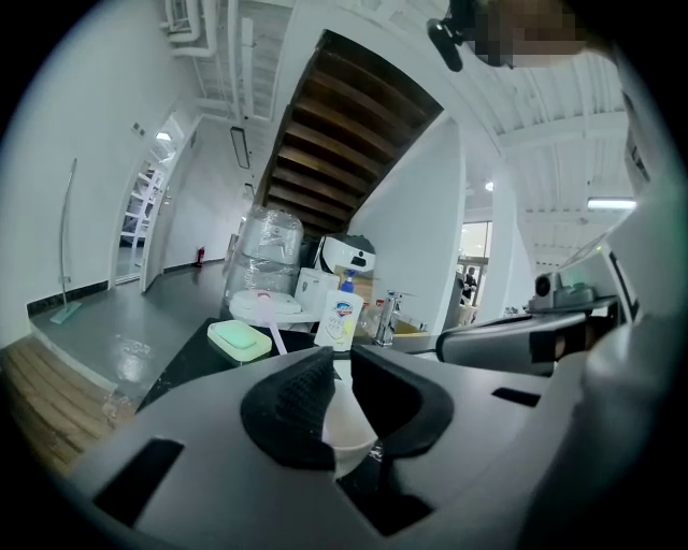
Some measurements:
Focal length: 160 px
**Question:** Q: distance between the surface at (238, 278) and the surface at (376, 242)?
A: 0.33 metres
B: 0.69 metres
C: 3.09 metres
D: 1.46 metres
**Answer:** D

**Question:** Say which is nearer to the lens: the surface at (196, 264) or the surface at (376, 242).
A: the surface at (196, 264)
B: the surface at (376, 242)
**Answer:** B

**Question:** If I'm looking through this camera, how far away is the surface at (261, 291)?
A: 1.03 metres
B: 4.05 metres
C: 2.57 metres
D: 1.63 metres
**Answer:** A

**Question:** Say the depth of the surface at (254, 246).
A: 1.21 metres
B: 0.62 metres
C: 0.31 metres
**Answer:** A

